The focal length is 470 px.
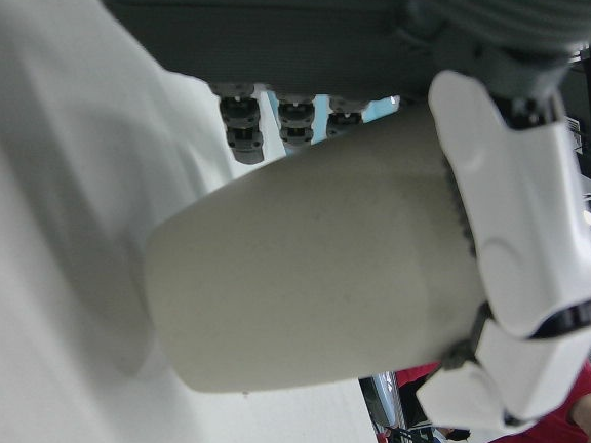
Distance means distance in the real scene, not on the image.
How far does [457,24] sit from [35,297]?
0.105 metres

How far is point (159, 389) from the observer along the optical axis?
0.501 feet

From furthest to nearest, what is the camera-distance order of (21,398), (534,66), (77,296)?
(77,296)
(21,398)
(534,66)

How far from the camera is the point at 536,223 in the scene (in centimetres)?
7.3

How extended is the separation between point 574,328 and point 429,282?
0.029 m

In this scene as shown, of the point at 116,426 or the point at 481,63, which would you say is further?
the point at 116,426

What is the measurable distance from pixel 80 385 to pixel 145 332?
3.5 centimetres

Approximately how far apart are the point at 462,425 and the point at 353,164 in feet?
0.205

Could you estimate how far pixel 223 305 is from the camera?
0.380 ft

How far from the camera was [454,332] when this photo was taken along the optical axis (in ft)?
0.341

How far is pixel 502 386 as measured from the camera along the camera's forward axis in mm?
89

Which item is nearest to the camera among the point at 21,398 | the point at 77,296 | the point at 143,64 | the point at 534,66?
the point at 534,66

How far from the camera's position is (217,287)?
0.116 meters

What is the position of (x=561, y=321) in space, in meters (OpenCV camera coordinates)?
(0.043, 0.016, 0.078)

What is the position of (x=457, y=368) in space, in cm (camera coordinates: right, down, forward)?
(3.4, 3.1, 9.9)

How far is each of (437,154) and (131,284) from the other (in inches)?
4.05

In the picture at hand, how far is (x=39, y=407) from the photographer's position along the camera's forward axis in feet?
0.342

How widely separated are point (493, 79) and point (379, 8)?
0.070 feet

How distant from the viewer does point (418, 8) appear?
7.4cm

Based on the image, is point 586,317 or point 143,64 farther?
point 143,64

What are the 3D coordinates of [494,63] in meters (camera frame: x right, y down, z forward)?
(0.030, -0.024, 0.070)

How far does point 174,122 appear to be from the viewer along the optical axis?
221 mm

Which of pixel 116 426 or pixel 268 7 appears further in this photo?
pixel 116 426
